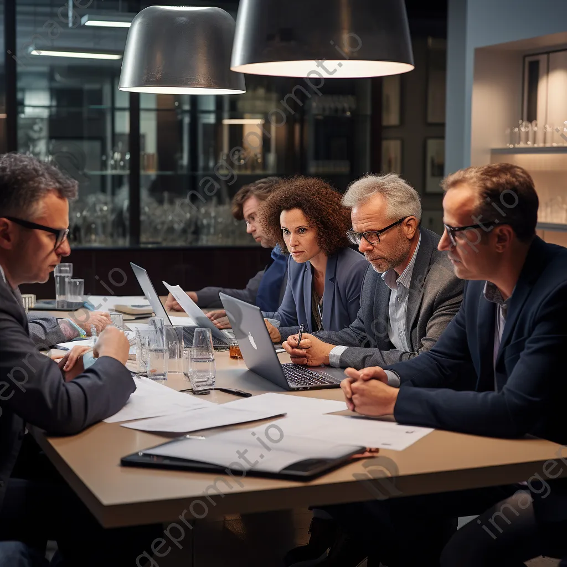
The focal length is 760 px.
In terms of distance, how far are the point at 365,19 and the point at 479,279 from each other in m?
0.68

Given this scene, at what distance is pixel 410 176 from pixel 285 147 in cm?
124

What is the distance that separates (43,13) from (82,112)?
73cm

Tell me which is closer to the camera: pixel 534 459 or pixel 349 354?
pixel 534 459

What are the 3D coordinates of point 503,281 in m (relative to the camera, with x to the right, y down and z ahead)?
(0.53, -0.01, 1.82)

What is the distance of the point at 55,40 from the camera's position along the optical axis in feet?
18.1

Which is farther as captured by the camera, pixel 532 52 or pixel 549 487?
pixel 532 52

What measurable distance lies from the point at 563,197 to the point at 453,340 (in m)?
3.09

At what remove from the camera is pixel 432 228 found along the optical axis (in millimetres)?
6734

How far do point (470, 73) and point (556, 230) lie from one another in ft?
3.83

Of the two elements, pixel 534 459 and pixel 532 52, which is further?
pixel 532 52

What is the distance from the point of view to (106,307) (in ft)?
12.6

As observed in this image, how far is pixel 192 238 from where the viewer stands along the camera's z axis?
232 inches

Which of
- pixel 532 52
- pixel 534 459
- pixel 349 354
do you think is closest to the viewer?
pixel 534 459

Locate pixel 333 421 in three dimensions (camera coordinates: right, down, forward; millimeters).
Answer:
(113, 311, 1717)

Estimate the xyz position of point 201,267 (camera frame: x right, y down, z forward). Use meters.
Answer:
(-0.61, -0.12, 5.71)

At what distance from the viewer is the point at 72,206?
224 inches

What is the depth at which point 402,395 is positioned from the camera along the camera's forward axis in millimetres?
1710

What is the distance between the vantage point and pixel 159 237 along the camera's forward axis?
5789 mm

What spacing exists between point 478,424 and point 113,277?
4241 mm

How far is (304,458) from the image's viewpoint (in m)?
1.42

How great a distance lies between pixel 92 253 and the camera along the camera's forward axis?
549cm

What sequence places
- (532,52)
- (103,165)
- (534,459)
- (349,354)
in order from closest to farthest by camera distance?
(534,459)
(349,354)
(532,52)
(103,165)
